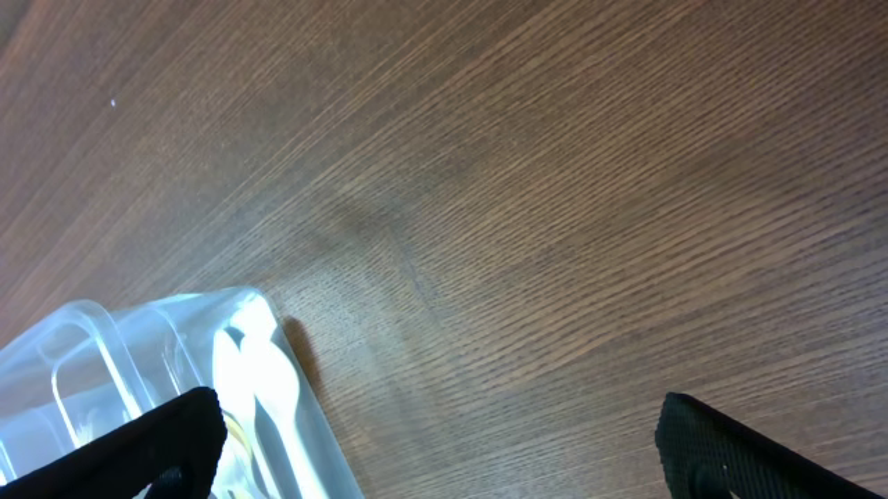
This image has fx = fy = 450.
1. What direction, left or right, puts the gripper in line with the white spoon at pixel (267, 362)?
Left
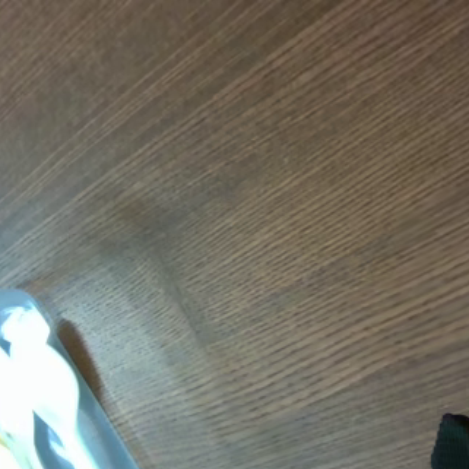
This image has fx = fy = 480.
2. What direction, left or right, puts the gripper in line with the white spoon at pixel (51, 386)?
Left
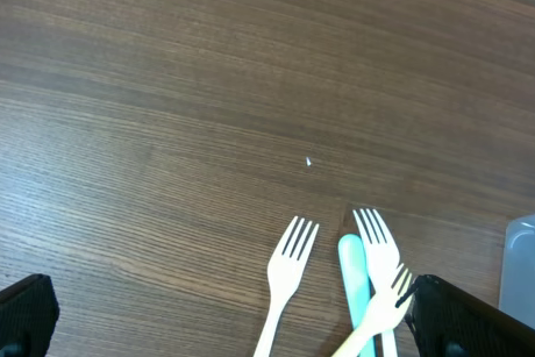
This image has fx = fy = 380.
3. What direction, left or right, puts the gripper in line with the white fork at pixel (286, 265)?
Right
